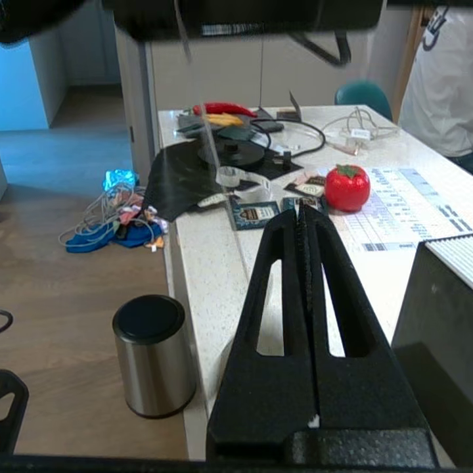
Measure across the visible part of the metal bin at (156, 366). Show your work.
Physical span ≈ 38.2 cm
Opposite edges: (144, 295), (166, 416)
Apparent span = √((166 - 144)² + (416 - 295)²) = 123 px
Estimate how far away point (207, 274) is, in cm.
57.7
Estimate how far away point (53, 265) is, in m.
1.93
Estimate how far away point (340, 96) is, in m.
1.55
